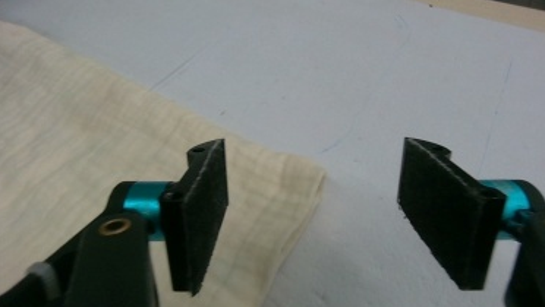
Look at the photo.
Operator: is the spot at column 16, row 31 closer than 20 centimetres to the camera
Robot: No
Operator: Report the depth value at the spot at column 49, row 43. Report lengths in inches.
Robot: 9.9 inches
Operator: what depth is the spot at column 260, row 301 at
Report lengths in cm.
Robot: 13.4 centimetres
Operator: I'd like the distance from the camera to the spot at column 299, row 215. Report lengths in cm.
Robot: 15.7 centimetres
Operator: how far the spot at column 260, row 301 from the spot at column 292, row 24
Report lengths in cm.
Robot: 21.4 centimetres
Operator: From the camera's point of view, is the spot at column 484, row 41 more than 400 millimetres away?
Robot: No
